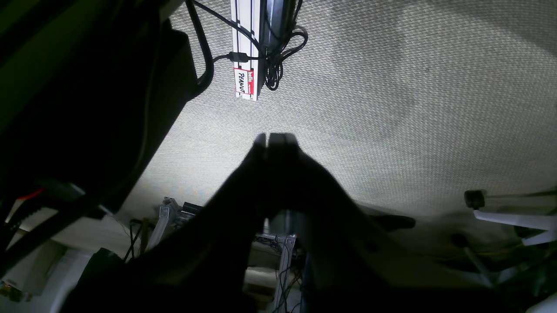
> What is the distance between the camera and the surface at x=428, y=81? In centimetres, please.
60.6cm
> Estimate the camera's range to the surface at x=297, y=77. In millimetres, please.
663mm
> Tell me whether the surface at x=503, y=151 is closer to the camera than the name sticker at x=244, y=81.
no
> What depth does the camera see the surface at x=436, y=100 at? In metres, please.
0.643m
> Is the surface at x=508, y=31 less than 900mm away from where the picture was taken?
yes
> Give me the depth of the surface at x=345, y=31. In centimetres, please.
54.8cm
